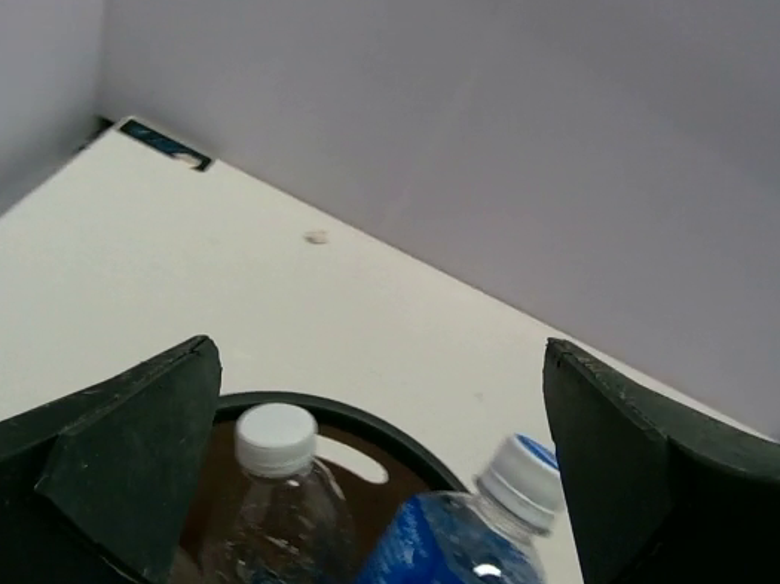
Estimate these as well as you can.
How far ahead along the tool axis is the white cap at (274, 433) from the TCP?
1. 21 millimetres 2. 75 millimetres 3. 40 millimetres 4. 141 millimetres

1. 21 millimetres

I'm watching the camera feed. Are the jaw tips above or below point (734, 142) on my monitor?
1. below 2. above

1. below

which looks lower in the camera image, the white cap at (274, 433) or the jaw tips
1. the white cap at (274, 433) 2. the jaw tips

1. the white cap at (274, 433)

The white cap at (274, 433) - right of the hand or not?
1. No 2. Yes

1. No

